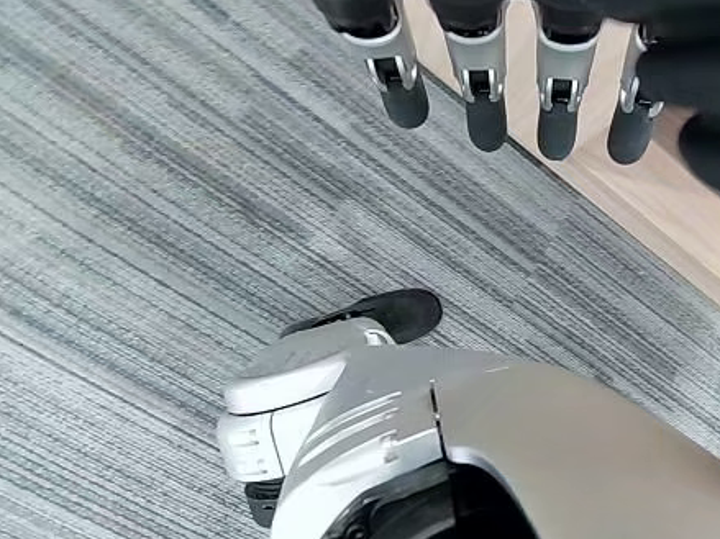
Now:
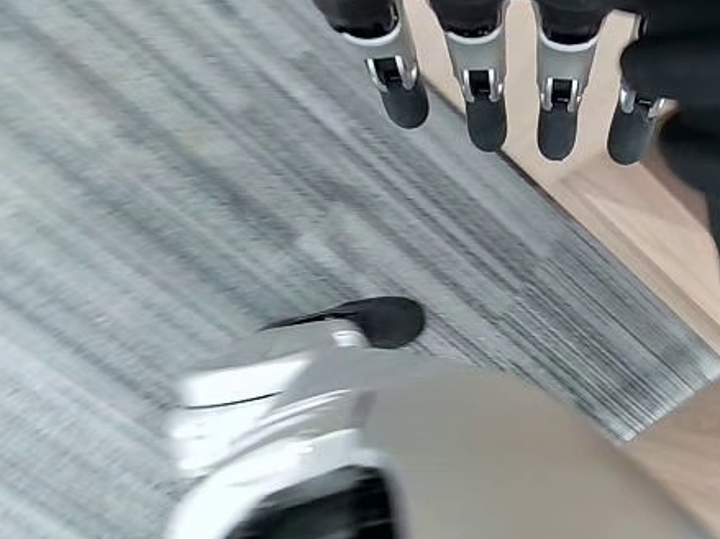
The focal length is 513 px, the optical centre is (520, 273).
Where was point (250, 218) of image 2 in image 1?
[262, 223]
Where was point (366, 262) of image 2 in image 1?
[379, 257]
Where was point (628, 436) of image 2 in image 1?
[648, 404]
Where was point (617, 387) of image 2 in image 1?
[635, 358]
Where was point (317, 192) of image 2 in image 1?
[325, 191]
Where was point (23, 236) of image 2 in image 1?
[46, 260]
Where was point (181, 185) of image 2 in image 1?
[192, 196]
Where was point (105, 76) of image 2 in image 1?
[107, 93]
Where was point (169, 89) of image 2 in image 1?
[170, 101]
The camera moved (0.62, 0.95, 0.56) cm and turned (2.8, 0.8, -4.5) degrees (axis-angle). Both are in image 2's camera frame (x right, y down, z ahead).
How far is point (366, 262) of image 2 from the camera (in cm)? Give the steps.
Same point in image 1: (379, 257)
Lens distortion: small
Corrected for the turn = (379, 257) rotated by (-2.8, -0.8, 4.5) degrees = (372, 271)
Shift in y = 271 - 262 = 9 px, too small to triangulate
Depth by eye ≈ 61.3 cm
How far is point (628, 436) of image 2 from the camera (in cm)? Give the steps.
Same point in image 1: (648, 404)
Lens distortion: small
Corrected for the turn = (648, 404) rotated by (-2.8, -0.8, 4.5) degrees = (630, 440)
Shift in y = 440 - 436 = 4 px, too small to triangulate
Depth by eye ≈ 73.2 cm
